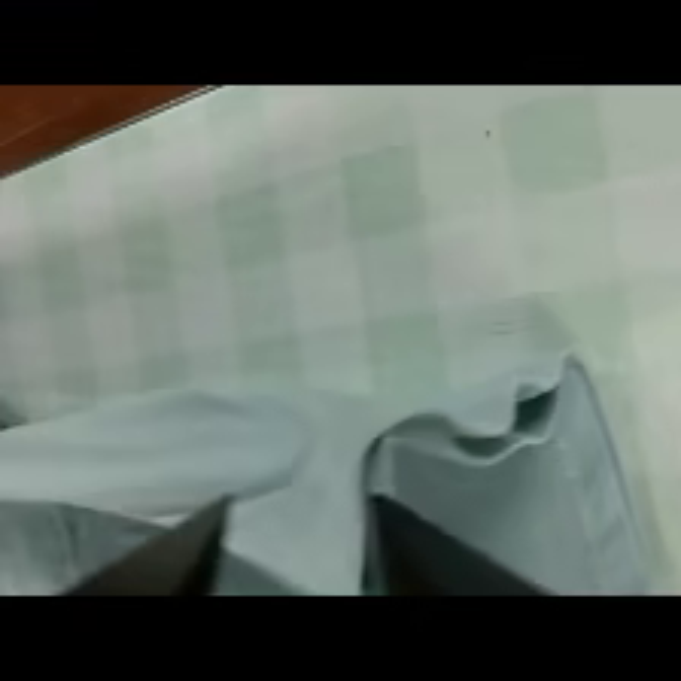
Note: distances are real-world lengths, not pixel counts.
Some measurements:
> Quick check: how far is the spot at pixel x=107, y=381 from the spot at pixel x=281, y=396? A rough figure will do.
Roughly 13 cm.
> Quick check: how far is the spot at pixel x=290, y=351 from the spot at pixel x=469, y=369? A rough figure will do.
Roughly 10 cm.
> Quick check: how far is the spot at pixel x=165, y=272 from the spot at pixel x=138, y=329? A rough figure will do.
Roughly 4 cm.
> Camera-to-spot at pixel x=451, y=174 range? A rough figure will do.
The camera is 31 cm from the spot at pixel x=451, y=174.
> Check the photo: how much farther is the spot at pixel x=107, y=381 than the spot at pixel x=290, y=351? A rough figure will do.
Something like 7 cm.
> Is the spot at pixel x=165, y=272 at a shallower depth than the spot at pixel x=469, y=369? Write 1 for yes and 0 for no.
0
